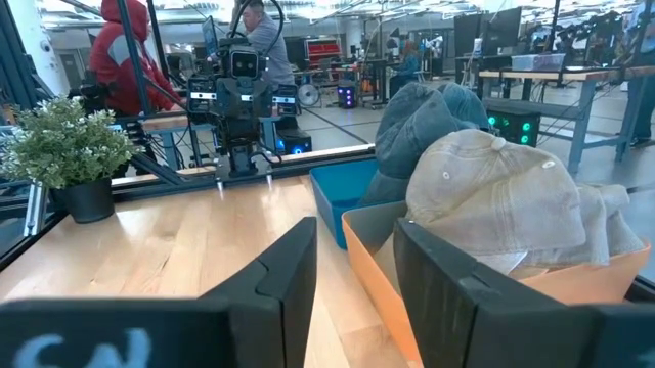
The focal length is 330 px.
Which object, point (391, 314) or point (291, 279), has more distance to the camera?
point (391, 314)
Given point (370, 151) and point (347, 87), return the one farther from the camera.
point (347, 87)
If I'm looking through this camera, how far away is point (491, 29)? Give it in mm. Roughly is fine.
3488 millimeters
Distance between point (370, 151) and point (291, 279) please
Give it in mm. Roughly is fine.
780 millimeters
which is nearer, point (553, 69) or point (238, 327)
point (238, 327)
How far does point (491, 29) sit from point (238, 327)? Give it in mm. Roughly is fine.
4217 millimeters
Work out how far point (391, 314) is from point (553, 69). Give it in mm. Roughly is fine.
3445 millimeters
